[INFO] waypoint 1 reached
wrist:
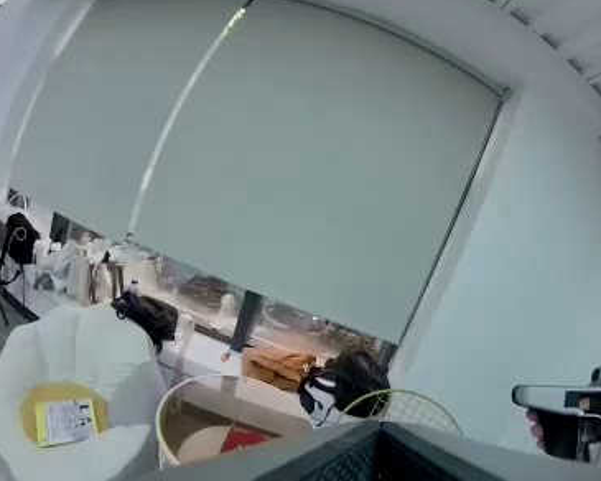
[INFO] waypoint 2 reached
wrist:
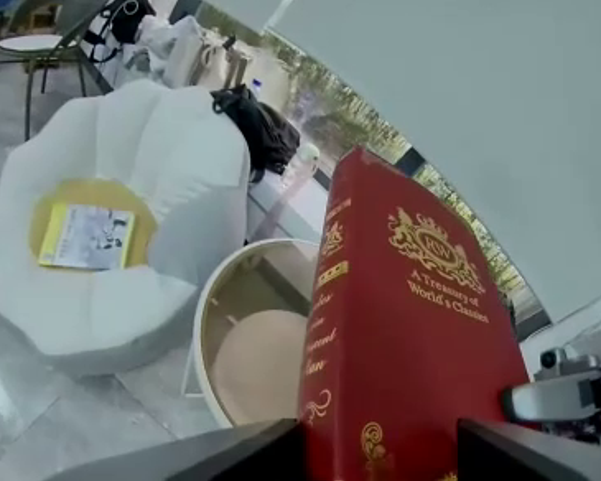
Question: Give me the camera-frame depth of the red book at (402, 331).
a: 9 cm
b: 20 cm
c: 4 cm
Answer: a

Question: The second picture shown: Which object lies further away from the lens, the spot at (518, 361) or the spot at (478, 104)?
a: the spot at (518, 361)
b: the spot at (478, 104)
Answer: b

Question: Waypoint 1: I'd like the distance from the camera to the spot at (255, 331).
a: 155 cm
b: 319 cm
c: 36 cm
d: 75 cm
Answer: a

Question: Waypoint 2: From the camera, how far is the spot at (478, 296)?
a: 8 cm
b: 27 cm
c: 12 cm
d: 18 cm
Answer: c

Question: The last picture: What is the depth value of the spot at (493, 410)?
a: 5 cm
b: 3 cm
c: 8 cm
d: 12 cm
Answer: c

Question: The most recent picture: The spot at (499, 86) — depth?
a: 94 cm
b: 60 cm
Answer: b

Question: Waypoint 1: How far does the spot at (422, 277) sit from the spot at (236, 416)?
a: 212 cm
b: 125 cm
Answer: b

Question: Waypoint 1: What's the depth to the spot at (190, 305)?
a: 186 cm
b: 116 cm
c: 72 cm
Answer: a

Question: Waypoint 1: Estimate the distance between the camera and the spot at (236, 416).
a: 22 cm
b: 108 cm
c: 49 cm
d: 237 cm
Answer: b

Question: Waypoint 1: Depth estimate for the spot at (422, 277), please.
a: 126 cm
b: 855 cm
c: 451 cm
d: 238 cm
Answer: a

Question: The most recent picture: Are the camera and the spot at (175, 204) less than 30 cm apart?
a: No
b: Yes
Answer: a

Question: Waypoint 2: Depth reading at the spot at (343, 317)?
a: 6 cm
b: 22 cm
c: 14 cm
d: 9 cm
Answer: d

